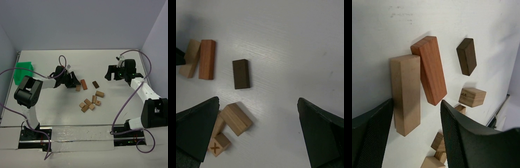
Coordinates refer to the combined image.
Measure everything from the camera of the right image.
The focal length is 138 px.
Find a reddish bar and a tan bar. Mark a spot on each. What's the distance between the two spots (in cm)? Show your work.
Reddish bar: pixel (430, 70), depth ≈ 16.1 cm
Tan bar: pixel (404, 91), depth ≈ 14.1 cm
Gap across the image ≈ 3.7 cm
Depth gap = 16.1 − 14.1 = 2.0 cm
Straight-line distance = √(gap across the image² + depth gap²) = √(3.7² + 2.0²) = 4.2 cm
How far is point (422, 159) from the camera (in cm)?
23.8
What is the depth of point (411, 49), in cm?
14.9
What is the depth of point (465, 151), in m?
0.062
